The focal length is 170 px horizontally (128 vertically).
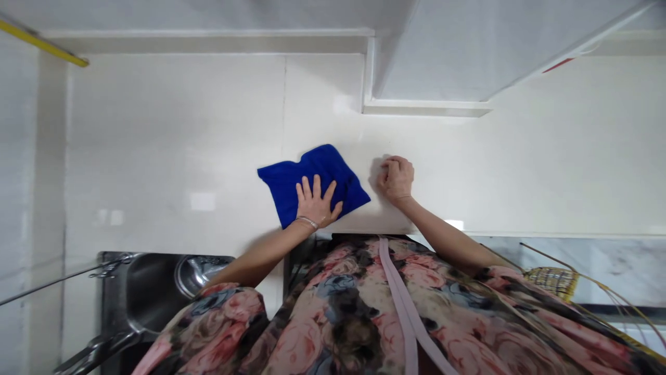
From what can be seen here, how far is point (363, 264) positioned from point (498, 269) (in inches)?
7.72

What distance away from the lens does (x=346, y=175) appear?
41.9 centimetres

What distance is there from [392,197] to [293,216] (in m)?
0.244

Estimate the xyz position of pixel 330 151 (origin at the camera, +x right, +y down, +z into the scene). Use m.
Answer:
(-0.020, -0.120, 0.424)

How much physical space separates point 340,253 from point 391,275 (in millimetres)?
146

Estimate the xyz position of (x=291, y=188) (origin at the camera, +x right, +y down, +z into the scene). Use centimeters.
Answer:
(-11.4, 0.5, 41.7)

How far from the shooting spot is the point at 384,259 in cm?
29.2

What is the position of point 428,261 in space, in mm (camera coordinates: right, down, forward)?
(136, 148, 256)

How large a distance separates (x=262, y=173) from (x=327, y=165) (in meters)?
0.161

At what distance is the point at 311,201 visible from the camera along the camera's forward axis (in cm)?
40.8

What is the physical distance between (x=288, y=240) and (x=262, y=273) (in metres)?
0.083

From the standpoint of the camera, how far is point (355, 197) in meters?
0.418

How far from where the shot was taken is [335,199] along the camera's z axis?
0.418m

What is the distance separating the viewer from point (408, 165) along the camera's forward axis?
38.8 centimetres

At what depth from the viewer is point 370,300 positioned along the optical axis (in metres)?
0.192

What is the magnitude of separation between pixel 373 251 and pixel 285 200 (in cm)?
24.4

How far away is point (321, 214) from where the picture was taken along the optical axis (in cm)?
39.9

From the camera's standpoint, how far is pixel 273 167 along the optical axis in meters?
0.416
